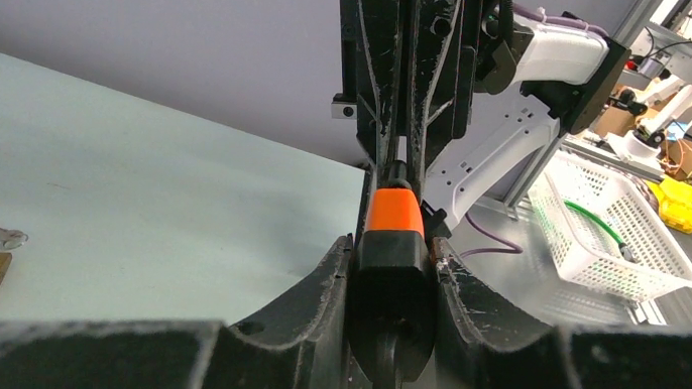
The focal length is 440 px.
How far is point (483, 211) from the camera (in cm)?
86.1
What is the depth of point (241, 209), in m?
0.631
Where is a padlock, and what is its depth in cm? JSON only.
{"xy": [392, 221], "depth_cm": 12.8}
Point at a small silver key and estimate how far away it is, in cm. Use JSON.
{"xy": [1, 236], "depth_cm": 46.8}
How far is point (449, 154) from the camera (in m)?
0.550
